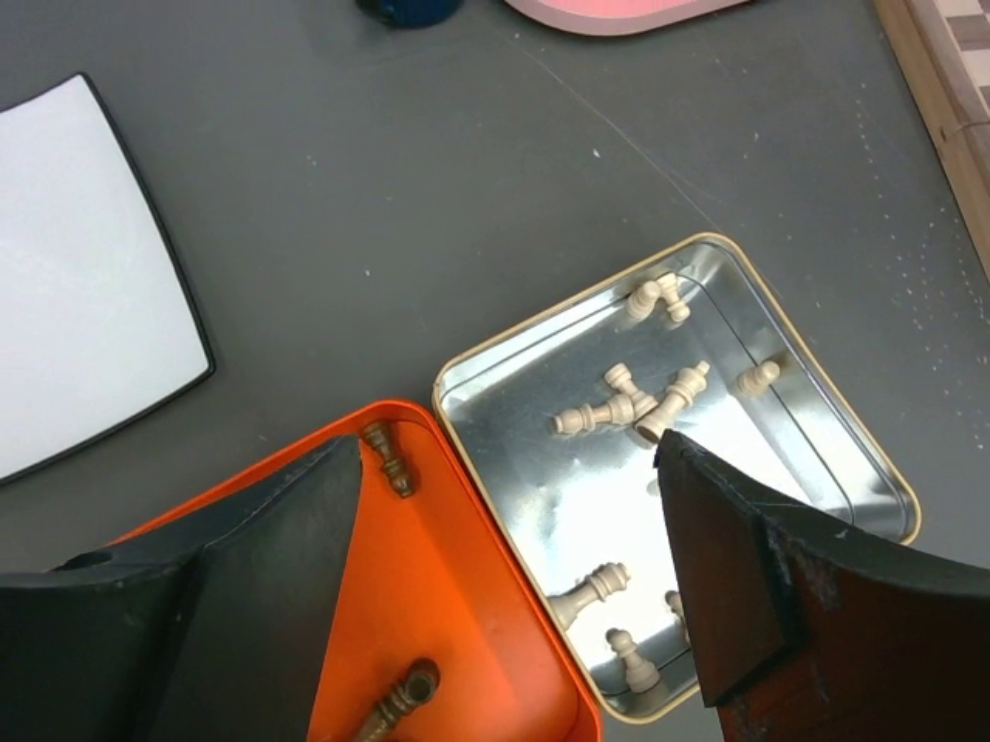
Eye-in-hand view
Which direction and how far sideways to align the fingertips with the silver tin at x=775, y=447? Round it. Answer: Right 0.15 m
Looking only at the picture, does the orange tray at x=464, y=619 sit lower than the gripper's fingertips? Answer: Yes
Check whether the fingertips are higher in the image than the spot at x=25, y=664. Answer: Yes
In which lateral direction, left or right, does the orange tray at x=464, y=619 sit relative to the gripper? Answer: Left
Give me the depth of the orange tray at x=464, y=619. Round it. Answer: 0.31 m
